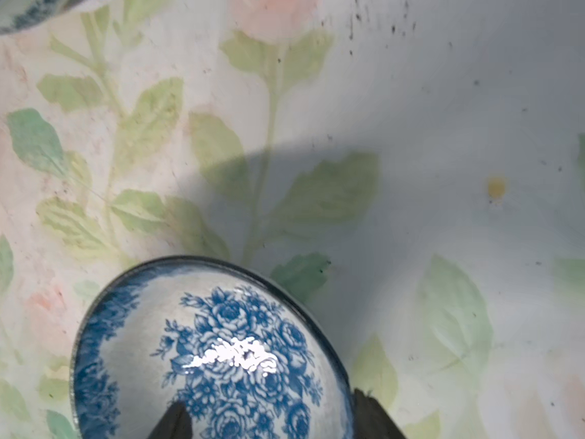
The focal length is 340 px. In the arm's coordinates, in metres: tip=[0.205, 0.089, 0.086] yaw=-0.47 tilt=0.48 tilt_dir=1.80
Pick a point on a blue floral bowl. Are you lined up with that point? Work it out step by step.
Blue floral bowl: at (189, 332)
Spot straight below the gripper: (318, 310)
Gap right in the image ≈ -0.061 m
Gap up in the image ≈ -0.012 m
Image right, in the arm's axes = (cos(yaw), sin(yaw)) = (cos(-0.47), sin(-0.47)) = (0.892, -0.453)
Image up, in the arm's axes = (-sin(yaw), cos(yaw)) = (0.453, 0.892)
Move = gap right · image right + gap up · image up = -0.061 · (0.892, -0.453) + (-0.012) · (0.453, 0.892) = (-0.060, 0.017) m
New position = tip + move = (0.205, 0.089) + (-0.060, 0.017) = (0.145, 0.106) m
Distance to move = √((-0.060)² + 0.017²) = 0.062 m
Lined up (within 0.02 m)? 0.062 ≥ 0.02, so no
